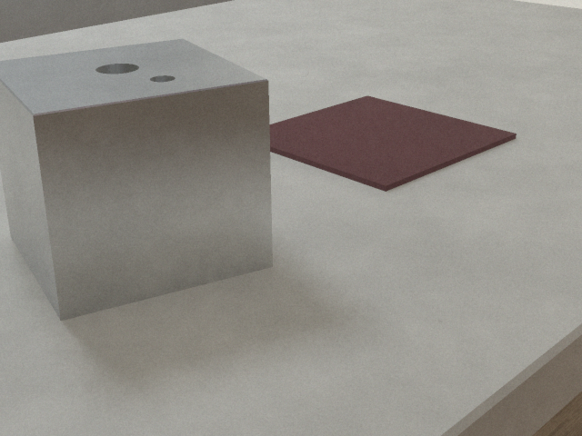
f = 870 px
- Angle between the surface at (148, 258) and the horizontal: 90 degrees
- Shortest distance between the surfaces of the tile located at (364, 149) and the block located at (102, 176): 2.7 inches
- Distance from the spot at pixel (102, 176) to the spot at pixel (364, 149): 7.5 inches
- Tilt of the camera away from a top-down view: 66 degrees
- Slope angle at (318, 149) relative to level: 0 degrees
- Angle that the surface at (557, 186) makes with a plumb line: 90 degrees
